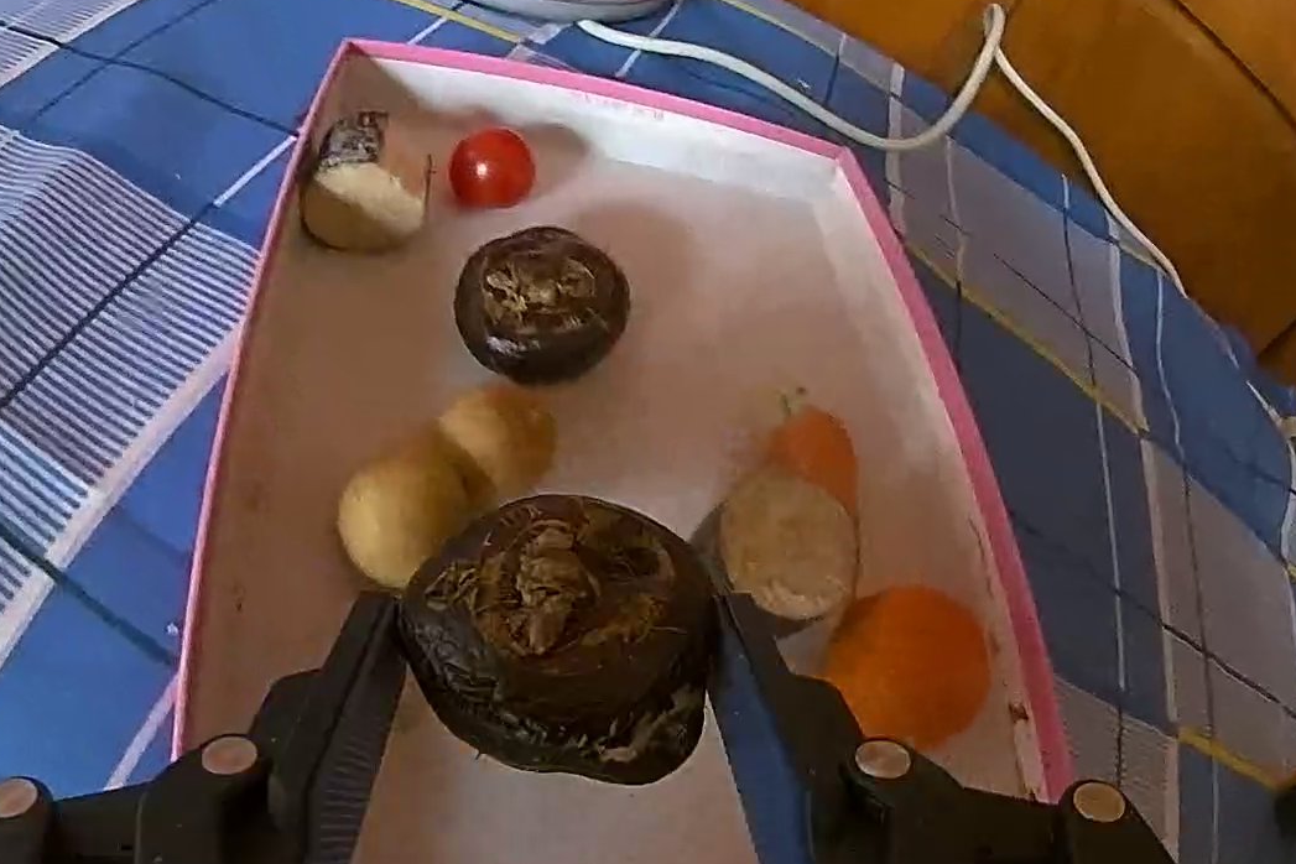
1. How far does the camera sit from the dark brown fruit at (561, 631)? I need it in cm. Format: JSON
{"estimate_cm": 9.5}
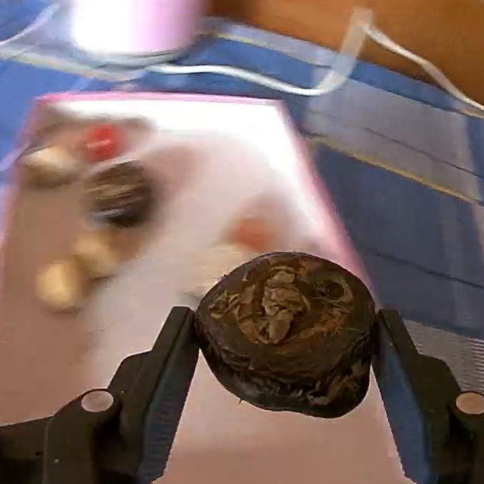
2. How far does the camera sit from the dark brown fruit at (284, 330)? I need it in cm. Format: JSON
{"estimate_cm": 9.5}
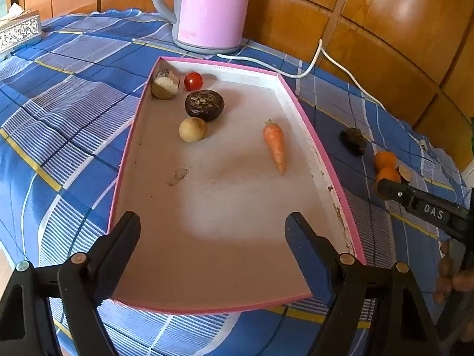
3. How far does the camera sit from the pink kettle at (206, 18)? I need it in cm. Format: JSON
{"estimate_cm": 32.6}
